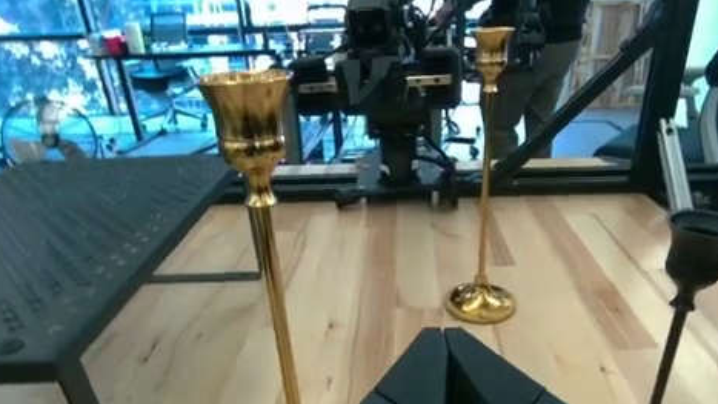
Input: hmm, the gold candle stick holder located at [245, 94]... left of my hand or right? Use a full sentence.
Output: To reach the gold candle stick holder located at [245, 94], the hand has to go left.
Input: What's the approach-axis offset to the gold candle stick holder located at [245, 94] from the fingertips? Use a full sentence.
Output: For the fingertips to be even with the gold candle stick holder located at [245, 94], the arm must advance 7.2 centimeters.
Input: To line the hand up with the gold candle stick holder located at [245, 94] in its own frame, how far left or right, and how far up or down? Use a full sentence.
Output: To center the gold candle stick holder located at [245, 94] on the tool axis, the gripper moves 6.0 centimeters left and 5.3 centimeters up.
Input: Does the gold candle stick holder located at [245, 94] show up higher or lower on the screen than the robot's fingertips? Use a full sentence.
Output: The gold candle stick holder located at [245, 94] is higher in the photo.
